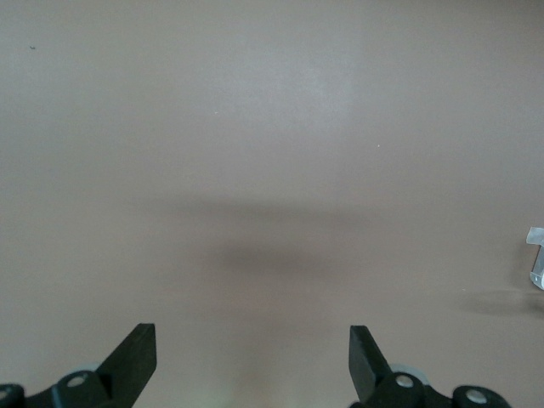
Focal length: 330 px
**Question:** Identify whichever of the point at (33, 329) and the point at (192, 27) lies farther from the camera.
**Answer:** the point at (33, 329)

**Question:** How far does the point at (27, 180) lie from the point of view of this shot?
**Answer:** 0.573 m

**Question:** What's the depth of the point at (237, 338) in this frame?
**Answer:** 0.622 m

